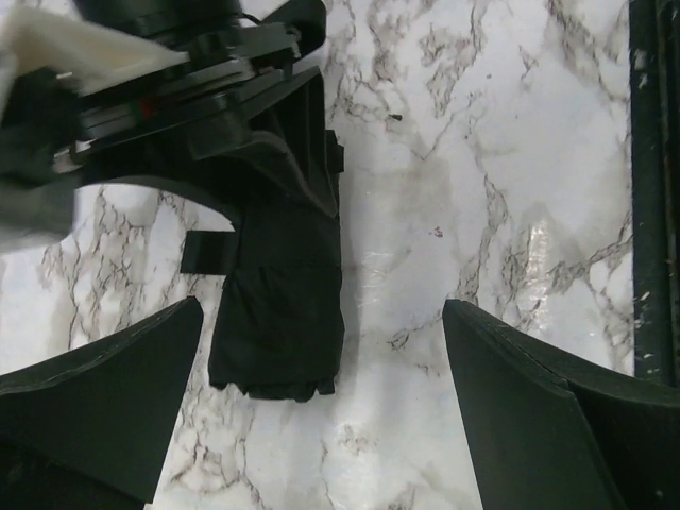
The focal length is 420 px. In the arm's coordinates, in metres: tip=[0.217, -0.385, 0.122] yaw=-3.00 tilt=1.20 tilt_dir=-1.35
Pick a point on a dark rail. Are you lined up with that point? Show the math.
Dark rail: pixel (650, 180)
Going straight down, the gripper lands at: (365, 345)
Offset right in the image ≈ 0.169 m
Offset up in the image ≈ 0.091 m
Image right, in the arm's axes = (cos(yaw), sin(yaw)) = (cos(-3.00), sin(-3.00)) = (-0.990, -0.141)
Image up, in the arm's axes = (-sin(yaw), cos(yaw)) = (0.141, -0.990)
Move = offset right × image right + offset up × image up = 0.169 × (-0.990, -0.141) + 0.091 × (0.141, -0.990) = (-0.154, -0.114) m
Goal = tip + move = (0.217, -0.385) + (-0.154, -0.114) = (0.063, -0.499) m
Distance to move = √((-0.154)² + (-0.114)²) = 0.192 m
Lined up (within 0.02 m)? 0.192 ≥ 0.02, so no
